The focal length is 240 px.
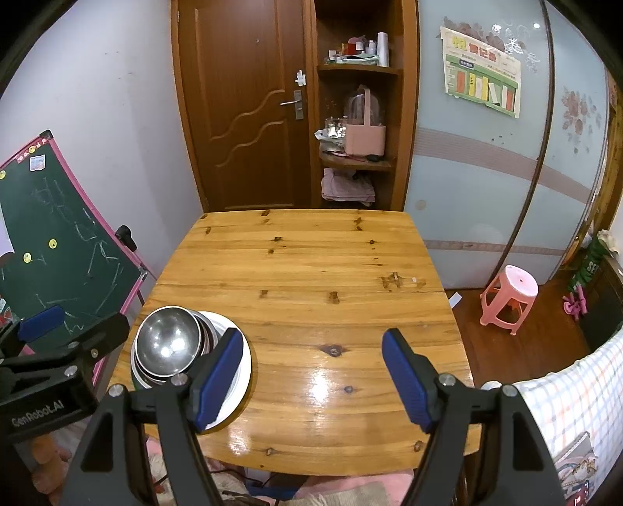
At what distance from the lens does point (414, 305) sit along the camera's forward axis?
43.0cm

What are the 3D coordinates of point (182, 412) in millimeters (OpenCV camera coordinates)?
(-45, 50, 62)

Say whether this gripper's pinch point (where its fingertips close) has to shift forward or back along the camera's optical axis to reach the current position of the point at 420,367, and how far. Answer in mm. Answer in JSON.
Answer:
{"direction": "back", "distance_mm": 46}

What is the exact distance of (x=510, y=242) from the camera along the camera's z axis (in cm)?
102.3

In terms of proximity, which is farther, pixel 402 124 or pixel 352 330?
pixel 402 124

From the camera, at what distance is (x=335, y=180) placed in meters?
1.27

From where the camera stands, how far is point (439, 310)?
41.6cm

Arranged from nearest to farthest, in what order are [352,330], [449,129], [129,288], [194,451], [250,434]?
[194,451], [250,434], [352,330], [129,288], [449,129]

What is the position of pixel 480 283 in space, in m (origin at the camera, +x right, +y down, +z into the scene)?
(1.092, 0.098, 1.266)

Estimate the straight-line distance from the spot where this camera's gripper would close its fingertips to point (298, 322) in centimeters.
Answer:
29.2

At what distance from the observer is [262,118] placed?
1257 millimetres

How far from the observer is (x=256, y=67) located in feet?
3.34

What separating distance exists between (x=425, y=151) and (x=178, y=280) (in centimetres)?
94.2

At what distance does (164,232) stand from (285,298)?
1180 mm

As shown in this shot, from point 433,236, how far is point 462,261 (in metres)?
0.30

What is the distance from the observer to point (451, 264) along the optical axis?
1.17 meters

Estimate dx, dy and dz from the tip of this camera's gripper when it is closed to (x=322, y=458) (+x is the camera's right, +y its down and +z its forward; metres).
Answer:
(0.013, 0.219, 0.114)

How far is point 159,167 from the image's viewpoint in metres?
1.11

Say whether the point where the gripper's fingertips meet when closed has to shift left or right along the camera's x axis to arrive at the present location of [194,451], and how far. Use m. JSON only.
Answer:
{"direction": "left", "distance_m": 0.036}

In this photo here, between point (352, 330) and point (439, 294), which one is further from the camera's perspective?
point (439, 294)

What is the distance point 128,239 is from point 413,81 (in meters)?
1.13

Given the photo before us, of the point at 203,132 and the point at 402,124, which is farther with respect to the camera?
the point at 203,132

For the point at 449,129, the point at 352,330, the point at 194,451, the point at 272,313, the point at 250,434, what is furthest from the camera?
the point at 449,129

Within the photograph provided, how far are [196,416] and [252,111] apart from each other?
5.207ft

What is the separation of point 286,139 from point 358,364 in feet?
4.66

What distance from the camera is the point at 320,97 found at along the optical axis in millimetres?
1145

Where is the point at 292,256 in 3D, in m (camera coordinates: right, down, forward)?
(-0.046, -0.027, 0.548)
